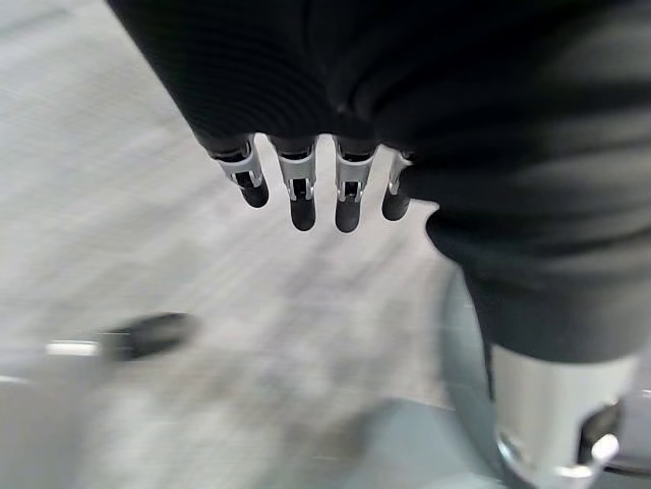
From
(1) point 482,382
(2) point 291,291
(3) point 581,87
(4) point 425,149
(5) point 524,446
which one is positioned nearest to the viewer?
(3) point 581,87

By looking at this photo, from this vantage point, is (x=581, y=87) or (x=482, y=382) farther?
(x=482, y=382)

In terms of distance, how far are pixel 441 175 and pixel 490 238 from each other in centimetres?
1.6

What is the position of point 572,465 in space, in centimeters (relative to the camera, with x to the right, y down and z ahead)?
(6.1, 5.1, 8.0)

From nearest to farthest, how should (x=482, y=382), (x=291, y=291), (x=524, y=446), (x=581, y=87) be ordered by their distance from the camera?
(x=581, y=87), (x=524, y=446), (x=482, y=382), (x=291, y=291)

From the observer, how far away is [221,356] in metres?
0.541

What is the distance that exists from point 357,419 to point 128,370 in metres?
0.392

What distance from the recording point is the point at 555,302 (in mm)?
63

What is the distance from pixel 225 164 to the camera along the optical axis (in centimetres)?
13.9

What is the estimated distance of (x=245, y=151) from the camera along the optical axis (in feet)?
0.420

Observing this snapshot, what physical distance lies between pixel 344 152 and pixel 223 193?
50.5 cm

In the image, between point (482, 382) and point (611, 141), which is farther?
point (482, 382)

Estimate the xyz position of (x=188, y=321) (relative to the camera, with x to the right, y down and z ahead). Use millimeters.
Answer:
(-237, 96, 525)

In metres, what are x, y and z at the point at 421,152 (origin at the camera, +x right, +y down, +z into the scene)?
(0.018, -0.023, 0.065)

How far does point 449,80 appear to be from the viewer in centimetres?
4.9

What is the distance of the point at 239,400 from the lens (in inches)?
21.47

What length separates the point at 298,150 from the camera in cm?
13.3

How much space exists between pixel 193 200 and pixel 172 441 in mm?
390

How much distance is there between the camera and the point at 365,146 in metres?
0.106

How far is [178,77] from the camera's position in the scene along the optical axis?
0.070 metres

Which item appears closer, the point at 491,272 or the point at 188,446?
the point at 491,272

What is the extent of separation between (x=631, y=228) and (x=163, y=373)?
574 millimetres

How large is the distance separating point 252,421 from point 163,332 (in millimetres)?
214
